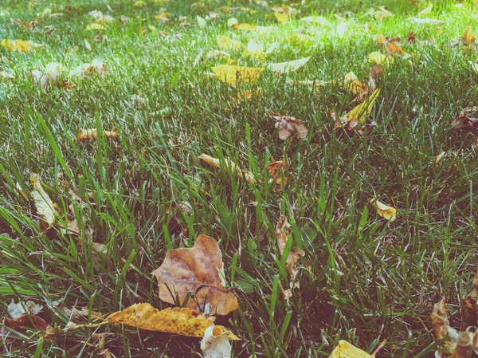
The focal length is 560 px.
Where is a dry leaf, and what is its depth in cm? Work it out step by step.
Position in the image: (197, 277)
Endpoints: (166, 252), (234, 309)
Size in the image = sqrt((234 - 166)^2 + (309 - 252)^2) = 89 px
Physical size ≈ 7.8 cm
Distance from the camera = focal length * physical size / size in the image = 560 * 7.8 / 89 = 49.1 cm
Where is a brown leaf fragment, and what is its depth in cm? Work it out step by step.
Position in the image: (168, 320)
Endpoints: (111, 314), (238, 338)
Size in the image = sqrt((238 - 111)^2 + (338 - 314)^2) = 129 px
Physical size ≈ 10.5 cm
Distance from the camera = focal length * physical size / size in the image = 560 * 10.5 / 129 = 45.6 cm
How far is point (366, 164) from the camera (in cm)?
62.1
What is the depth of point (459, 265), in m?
0.499
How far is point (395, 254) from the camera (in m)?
0.507
